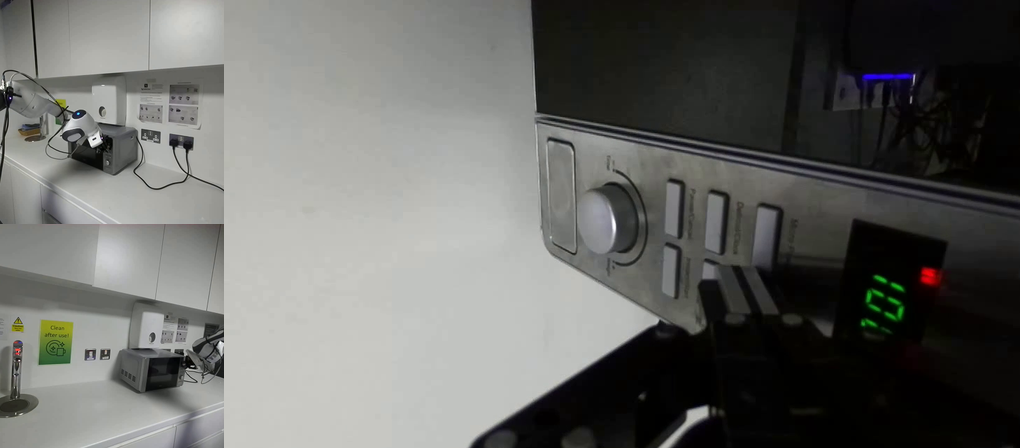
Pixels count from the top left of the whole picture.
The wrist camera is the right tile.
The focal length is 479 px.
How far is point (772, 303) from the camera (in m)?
0.138
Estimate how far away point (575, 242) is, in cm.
25.4
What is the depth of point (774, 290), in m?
0.149
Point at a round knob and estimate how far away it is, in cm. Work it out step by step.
Position in the image: (607, 220)
Edges: (606, 184), (610, 252)
Apparent size = √((610 − 606)² + (252 − 184)²) = 68 px
Actual size ≈ 3.0 cm
Depth = focal length × actual size / apparent size = 479 × 3.0 / 68 = 21.1 cm
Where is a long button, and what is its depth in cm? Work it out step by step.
Position in the image: (766, 236)
Edges: (762, 268), (770, 206)
Apparent size = √((770 − 762)² + (268 − 206)²) = 63 px
Actual size ≈ 2.1 cm
Depth = focal length × actual size / apparent size = 479 × 2.1 / 63 = 16.0 cm
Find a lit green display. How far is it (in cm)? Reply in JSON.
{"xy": [890, 290], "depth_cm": 13.2}
